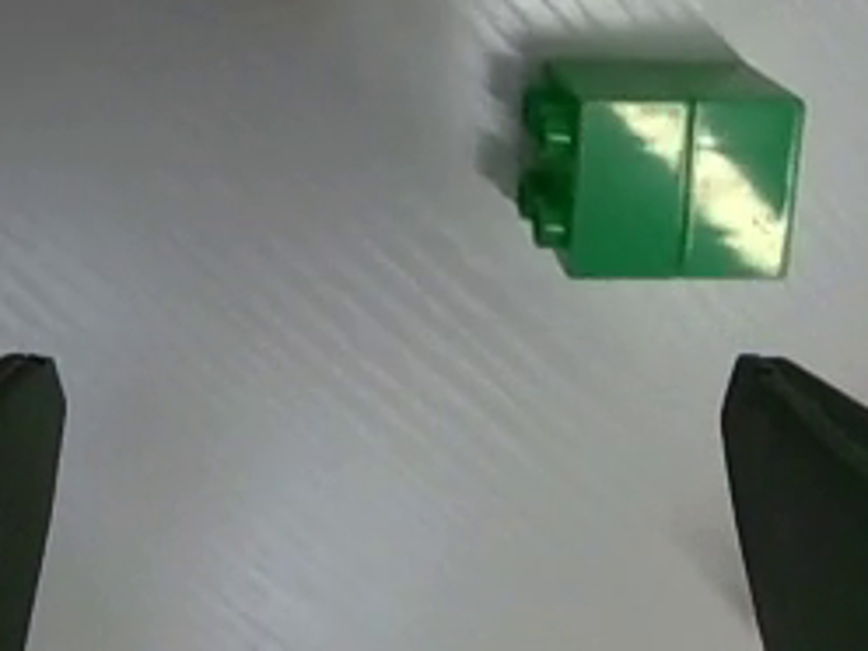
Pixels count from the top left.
### Which side of the image centre has room free of the green lego located at 663,162, right or left?
Left.

### If someone accidentally deleted half the image and the green lego located at 663,162 vanished, which half went, right or left?
Right.

